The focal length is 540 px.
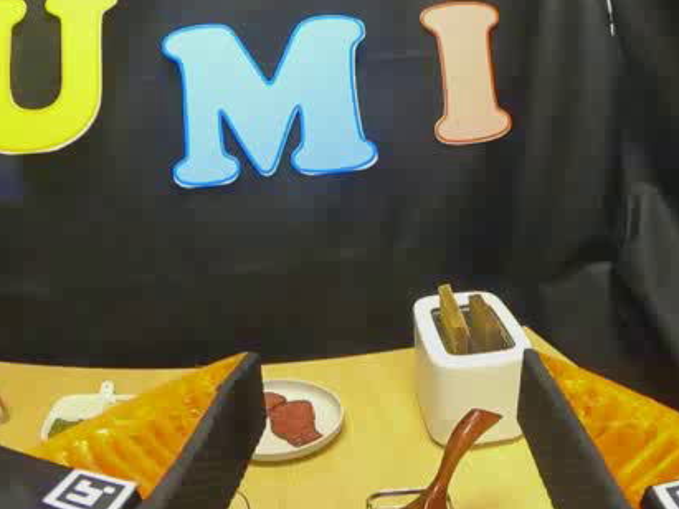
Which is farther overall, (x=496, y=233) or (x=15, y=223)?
(x=496, y=233)

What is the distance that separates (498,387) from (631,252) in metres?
0.594

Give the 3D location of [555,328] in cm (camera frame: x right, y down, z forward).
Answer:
(44.4, 19.3, 104.1)

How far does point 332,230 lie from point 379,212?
0.307ft

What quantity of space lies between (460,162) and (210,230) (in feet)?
1.599

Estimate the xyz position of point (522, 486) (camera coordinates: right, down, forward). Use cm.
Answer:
(19.3, 31.5, 52.9)

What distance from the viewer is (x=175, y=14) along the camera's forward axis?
30.88 inches

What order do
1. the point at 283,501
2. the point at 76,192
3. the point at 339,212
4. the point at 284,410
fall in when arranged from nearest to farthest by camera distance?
the point at 283,501 < the point at 284,410 < the point at 76,192 < the point at 339,212

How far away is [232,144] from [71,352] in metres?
0.536

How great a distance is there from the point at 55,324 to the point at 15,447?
12.13 inches

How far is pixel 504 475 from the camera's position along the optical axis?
0.555m

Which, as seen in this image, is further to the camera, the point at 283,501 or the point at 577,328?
the point at 577,328

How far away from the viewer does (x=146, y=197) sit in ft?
2.799

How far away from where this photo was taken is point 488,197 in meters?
1.014

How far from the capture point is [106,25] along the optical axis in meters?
0.755

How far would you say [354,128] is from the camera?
0.911 m

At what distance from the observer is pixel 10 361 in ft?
2.815

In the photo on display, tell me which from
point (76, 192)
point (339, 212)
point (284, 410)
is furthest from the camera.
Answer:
point (339, 212)

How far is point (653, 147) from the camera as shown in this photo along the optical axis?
3.003 ft

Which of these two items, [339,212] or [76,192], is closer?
[76,192]

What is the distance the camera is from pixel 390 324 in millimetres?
1016

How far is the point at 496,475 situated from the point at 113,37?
36.28 inches

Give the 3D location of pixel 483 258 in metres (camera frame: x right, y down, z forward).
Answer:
(0.288, 0.016, 1.043)
